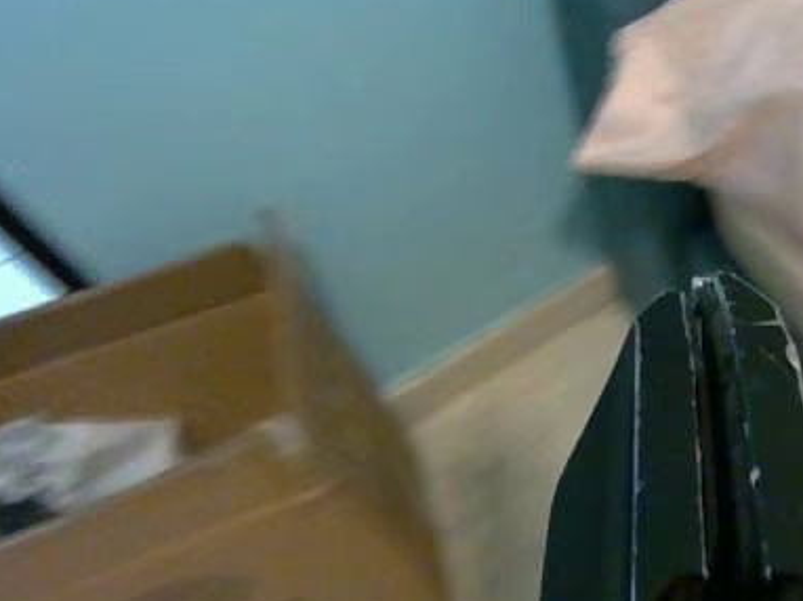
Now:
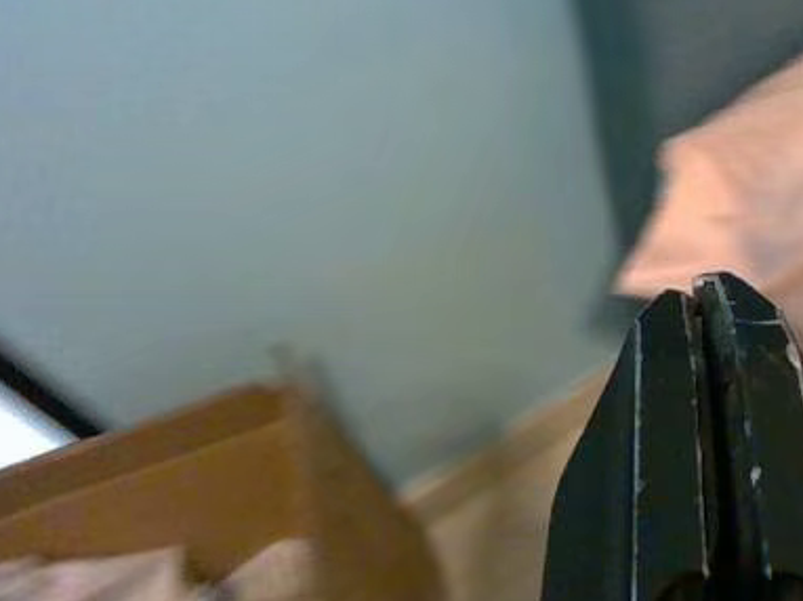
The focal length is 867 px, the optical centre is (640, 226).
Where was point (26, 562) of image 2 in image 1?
[32, 420]
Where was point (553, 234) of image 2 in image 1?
[522, 138]
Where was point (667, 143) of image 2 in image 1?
[617, 33]
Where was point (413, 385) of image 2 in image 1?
[391, 280]
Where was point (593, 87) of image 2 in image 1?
out of view
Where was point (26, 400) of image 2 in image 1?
[33, 264]
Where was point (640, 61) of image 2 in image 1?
out of view
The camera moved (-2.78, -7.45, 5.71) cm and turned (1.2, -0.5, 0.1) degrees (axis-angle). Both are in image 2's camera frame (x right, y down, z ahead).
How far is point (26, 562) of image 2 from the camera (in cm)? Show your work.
Match in image 1: (32, 420)
Lens distortion: small
Without the rotation = (32, 420) rotated by (-1.2, 0.5, -0.1) degrees = (41, 439)
Parallax in y = 439 - 562 = -123 px
Pixels from centre = 439 - 226 = 213 px
Depth = (focal length * move down - pixels from centre * move ahead) / parallax = (867 * (-7.45) - 213 * 5.71) / (-123) = (-6459.15 - 1216.23) / (-123) = -7675.38 / (-123) = 62.4 cm
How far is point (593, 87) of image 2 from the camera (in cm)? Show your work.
Match in image 1: out of view, so can't triangulate
Depth by eye ~ 64.4 cm
